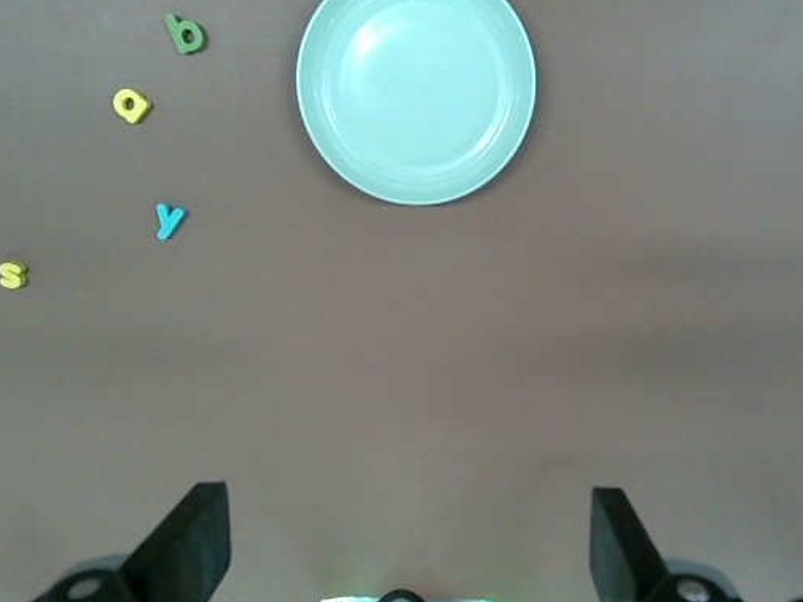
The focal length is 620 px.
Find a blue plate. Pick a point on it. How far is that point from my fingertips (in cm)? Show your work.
Where the fingertips would meet: at (415, 500), depth: about 16.4 cm
Blue plate: at (415, 62), depth: about 52.4 cm
Ahead = object depth - fingertip depth = 52.4 - 16.4 = 36.0 cm
Right of the fingertips: about -2.4 cm
Down from the fingertips: about -24.2 cm
Straight-line distance = sqrt(ahead^2 + right^2 + down^2) = sqrt(36.0^2 + (-2.4)^2 + (-24.2)^2) = 43.4 cm
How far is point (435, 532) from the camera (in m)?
0.662
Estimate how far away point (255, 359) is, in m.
0.602
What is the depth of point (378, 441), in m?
0.630
